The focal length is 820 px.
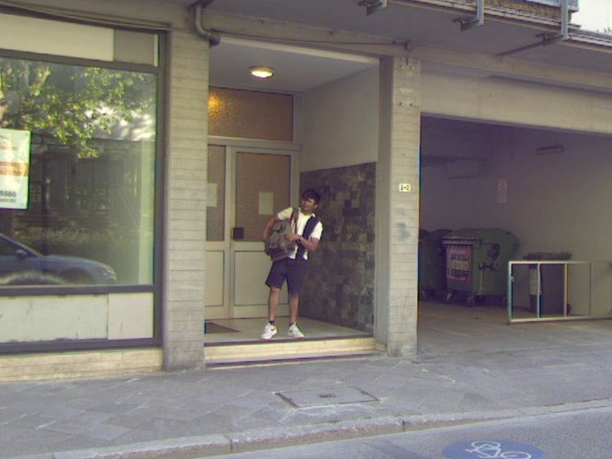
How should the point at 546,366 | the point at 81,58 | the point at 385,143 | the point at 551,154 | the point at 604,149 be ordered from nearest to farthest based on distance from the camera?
the point at 81,58, the point at 546,366, the point at 385,143, the point at 604,149, the point at 551,154

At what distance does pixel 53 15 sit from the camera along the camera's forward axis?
26.0 feet

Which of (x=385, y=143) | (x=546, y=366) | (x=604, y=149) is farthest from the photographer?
(x=604, y=149)

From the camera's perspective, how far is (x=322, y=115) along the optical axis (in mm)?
10916

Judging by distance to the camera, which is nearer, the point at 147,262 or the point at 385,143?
the point at 147,262

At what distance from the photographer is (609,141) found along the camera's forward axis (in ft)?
43.5

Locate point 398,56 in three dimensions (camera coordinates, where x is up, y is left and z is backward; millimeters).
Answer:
(1929, -1092, -9409)

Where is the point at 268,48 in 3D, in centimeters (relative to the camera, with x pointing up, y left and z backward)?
(195, 40, -924)

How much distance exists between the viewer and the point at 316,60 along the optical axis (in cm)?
989

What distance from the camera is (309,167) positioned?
11318mm

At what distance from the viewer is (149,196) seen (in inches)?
330

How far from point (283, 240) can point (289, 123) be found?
2917mm

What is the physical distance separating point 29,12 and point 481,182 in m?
10.7

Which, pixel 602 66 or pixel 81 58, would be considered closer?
pixel 81 58

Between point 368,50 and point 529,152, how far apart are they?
6695 millimetres

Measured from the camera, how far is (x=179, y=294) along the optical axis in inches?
330

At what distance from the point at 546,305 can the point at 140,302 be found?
8098mm

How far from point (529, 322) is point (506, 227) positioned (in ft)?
13.5

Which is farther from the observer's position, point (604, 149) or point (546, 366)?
point (604, 149)

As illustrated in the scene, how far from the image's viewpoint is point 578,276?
1393 cm

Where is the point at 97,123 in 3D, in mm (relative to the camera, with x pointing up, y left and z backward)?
(1352, 2747, -11192)

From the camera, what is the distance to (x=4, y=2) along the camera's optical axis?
782cm

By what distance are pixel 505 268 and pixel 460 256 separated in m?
0.92
